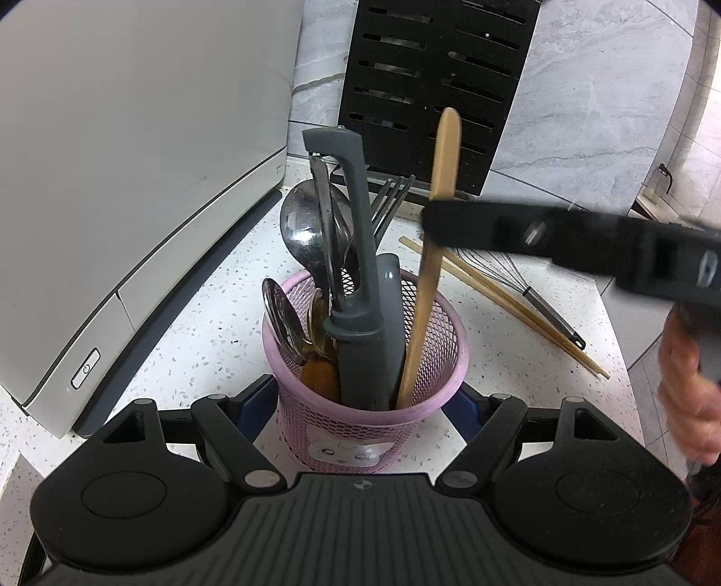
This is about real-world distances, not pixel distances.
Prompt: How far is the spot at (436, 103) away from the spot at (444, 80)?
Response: 2.5 cm

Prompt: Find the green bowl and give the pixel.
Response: Not found

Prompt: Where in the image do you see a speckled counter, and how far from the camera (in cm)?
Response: (189, 316), 25.1 cm

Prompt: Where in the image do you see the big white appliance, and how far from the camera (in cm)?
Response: (135, 180), 16.1 cm

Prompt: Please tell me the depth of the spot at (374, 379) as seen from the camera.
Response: 12.7 cm

